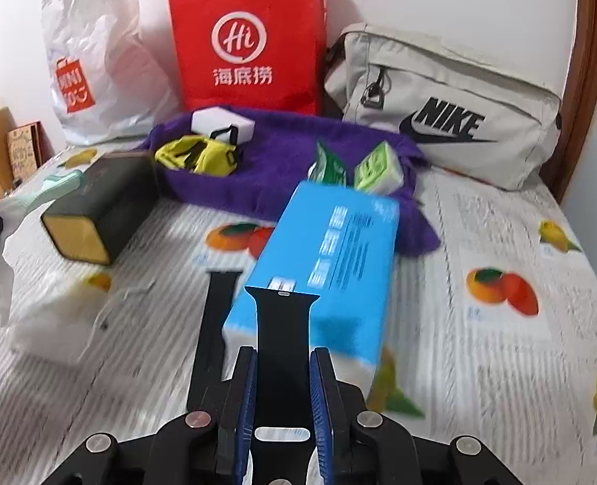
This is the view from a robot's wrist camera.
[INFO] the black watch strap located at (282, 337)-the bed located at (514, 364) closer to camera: The black watch strap
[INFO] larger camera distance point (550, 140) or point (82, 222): Point (550, 140)
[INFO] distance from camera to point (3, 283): 6.4 inches
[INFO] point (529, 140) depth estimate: 14.2 inches
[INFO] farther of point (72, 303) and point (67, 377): Point (72, 303)
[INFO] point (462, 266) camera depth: 11.2 inches
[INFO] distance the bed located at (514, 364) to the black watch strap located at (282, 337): 8.1 inches
